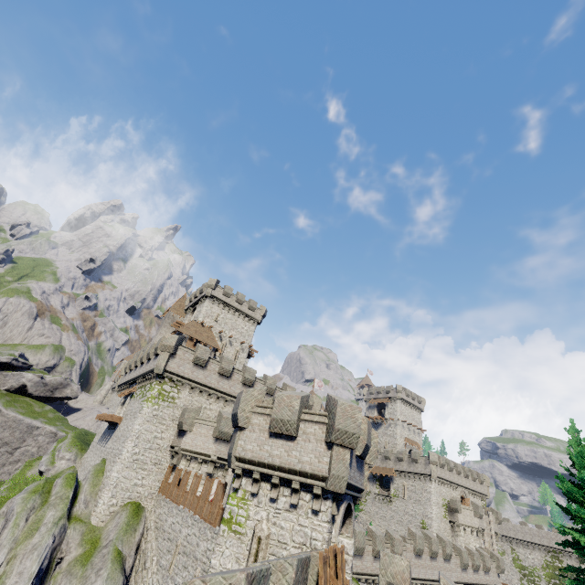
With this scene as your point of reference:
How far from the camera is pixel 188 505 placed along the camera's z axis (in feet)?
66.0

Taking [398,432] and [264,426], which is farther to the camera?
[398,432]

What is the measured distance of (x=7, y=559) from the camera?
17.7m

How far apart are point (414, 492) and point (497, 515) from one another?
50.1 feet

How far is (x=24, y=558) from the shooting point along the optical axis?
1794cm

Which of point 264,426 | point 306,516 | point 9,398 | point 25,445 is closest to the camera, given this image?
point 306,516

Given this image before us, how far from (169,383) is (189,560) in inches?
568

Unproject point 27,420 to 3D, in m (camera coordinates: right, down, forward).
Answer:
(-42.55, 20.65, 47.03)

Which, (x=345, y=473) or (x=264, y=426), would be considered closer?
(x=345, y=473)

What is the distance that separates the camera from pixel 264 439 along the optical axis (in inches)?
565

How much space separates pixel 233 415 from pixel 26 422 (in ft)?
171

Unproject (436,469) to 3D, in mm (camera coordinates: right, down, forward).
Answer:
(25563, 31406, 51938)

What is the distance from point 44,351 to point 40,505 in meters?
61.3

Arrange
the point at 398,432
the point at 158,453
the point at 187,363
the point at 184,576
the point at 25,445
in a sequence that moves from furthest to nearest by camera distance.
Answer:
the point at 398,432
the point at 25,445
the point at 187,363
the point at 158,453
the point at 184,576

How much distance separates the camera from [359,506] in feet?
193

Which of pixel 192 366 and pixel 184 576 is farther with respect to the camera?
pixel 192 366

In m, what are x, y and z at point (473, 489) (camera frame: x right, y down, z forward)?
(35.24, 38.45, 57.09)

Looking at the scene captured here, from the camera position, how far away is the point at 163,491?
24328 millimetres

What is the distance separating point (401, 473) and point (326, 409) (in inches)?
2123

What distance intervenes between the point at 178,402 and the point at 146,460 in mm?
5134

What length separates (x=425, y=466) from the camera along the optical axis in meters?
52.7

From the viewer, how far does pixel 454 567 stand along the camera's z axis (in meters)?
35.4

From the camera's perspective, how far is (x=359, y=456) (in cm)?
1480
